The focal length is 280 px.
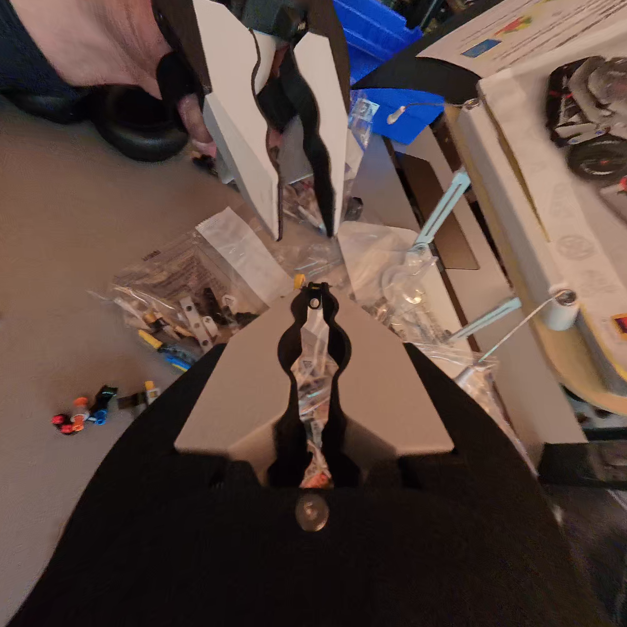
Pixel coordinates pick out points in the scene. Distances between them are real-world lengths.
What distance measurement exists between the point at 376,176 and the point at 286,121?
341 millimetres

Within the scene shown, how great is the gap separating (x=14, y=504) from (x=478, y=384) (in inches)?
14.94

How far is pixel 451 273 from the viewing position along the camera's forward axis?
45.3 centimetres

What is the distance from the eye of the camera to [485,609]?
0.04m

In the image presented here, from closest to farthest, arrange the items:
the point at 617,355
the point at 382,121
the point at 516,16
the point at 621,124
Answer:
the point at 617,355 < the point at 621,124 < the point at 516,16 < the point at 382,121

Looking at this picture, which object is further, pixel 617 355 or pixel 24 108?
pixel 24 108

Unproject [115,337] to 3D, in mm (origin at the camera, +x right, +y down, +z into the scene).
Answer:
(-153, 18, 221)

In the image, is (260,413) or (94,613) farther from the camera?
(260,413)

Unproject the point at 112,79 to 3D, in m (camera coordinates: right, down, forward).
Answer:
(-0.144, -0.168, 0.206)

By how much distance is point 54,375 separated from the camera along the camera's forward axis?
0.20 metres

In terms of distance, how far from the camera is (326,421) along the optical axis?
246 mm

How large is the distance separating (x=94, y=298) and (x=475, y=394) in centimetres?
37.1

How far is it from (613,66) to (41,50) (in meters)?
0.40

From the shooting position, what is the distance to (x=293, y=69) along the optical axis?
14.4 centimetres

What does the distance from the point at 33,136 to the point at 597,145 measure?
45.5 cm

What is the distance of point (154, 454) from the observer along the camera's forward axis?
6.2 cm

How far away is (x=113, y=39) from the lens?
17.2 cm

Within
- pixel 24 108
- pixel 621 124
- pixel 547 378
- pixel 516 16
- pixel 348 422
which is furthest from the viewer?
pixel 547 378

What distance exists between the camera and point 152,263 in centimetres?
25.5

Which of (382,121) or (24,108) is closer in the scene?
(24,108)

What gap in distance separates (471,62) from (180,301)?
1.221 feet

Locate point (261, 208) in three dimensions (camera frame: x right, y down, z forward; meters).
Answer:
(-0.024, -0.050, 0.135)

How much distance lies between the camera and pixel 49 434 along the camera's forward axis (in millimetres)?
183
